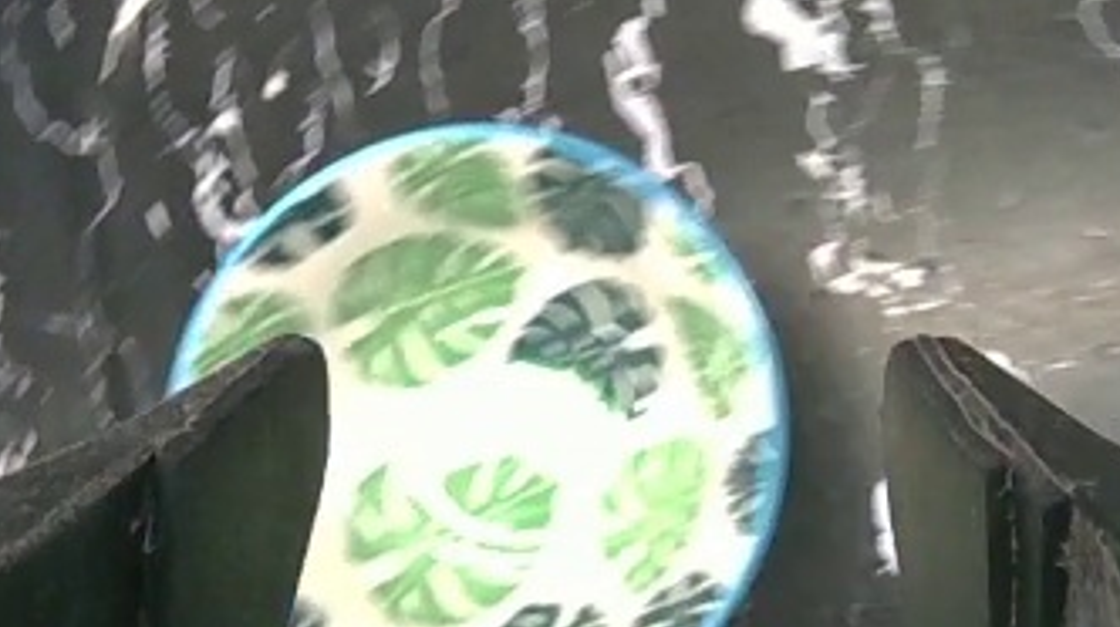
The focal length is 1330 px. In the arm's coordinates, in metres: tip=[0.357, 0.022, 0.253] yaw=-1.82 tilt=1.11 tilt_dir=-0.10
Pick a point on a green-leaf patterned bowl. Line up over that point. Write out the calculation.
Green-leaf patterned bowl: pixel (558, 385)
Going straight down, the gripper lands at: (781, 415)
Gap right in the picture ≈ -0.058 m
Gap up in the picture ≈ 0.010 m
Picture right, in the arm's axes = (cos(yaw), sin(yaw)) = (cos(-1.82), sin(-1.82)) = (-0.247, -0.969)
Picture up, in the arm's axes = (-sin(yaw), cos(yaw)) = (0.969, -0.247)
Move = gap right × picture right + gap up × picture up = -0.058 × (-0.247, -0.969) + 0.010 × (0.969, -0.247) = (0.024, 0.054) m
Target = tip + move = (0.357, 0.022) + (0.024, 0.054) = (0.381, 0.076) m
Length of the move = √(0.024² + 0.054²) = 0.059 m
Lined up to begin with (within 0.02 m)? 0.059 ≥ 0.02, so no
